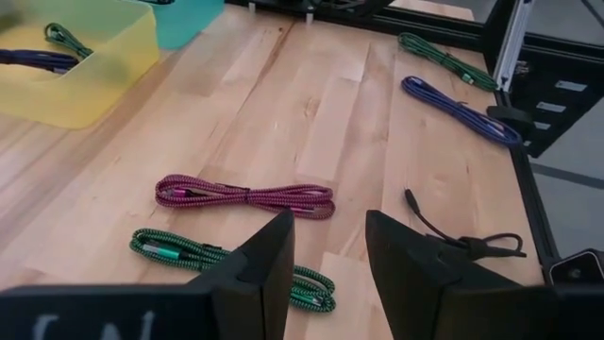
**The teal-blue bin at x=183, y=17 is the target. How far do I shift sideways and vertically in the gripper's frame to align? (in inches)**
7.3 to the left, 4.6 up

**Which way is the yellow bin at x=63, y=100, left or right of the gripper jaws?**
left

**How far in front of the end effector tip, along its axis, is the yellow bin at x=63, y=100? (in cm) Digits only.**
21.0

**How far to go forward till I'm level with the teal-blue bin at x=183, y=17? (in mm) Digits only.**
390

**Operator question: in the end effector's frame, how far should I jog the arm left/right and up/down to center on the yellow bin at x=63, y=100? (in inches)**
9.9 to the left, 0.8 up

